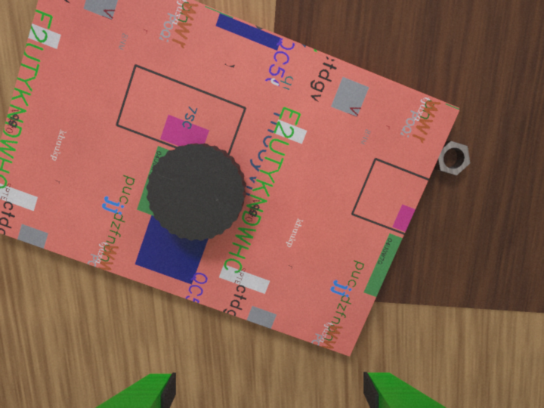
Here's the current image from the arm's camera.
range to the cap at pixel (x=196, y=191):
0.15 m.
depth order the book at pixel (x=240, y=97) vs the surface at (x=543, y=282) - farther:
The surface at (x=543, y=282).
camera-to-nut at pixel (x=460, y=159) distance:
0.17 m.
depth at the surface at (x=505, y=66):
0.17 m.
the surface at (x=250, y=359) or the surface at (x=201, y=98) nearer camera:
The surface at (x=201, y=98).
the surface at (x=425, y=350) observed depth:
0.19 m.
